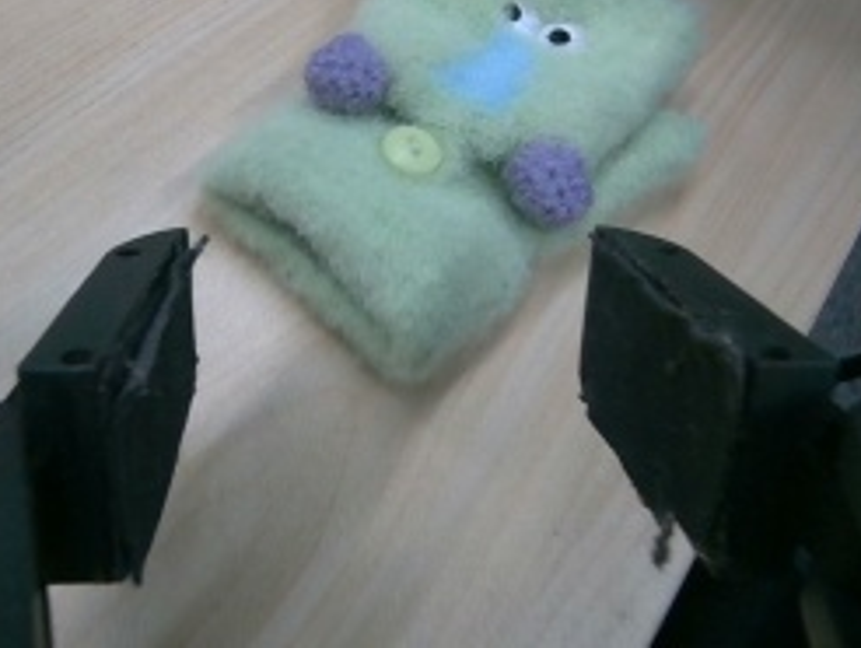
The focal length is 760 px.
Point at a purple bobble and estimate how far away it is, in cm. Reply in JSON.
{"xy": [344, 64], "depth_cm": 14.2}
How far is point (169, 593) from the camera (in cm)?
11.2
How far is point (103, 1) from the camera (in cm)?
17.2
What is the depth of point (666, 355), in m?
0.080
